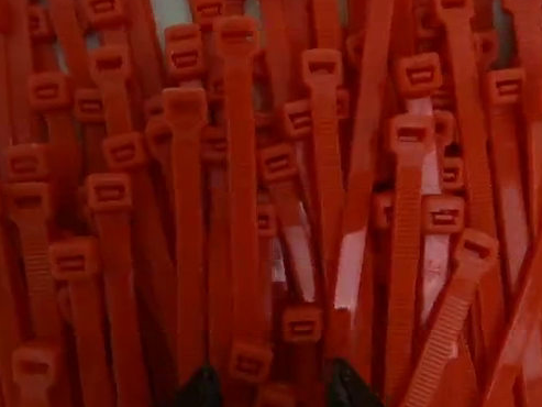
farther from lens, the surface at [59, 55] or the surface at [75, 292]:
the surface at [59, 55]
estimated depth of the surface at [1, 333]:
8.9cm
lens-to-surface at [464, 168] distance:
10.1cm
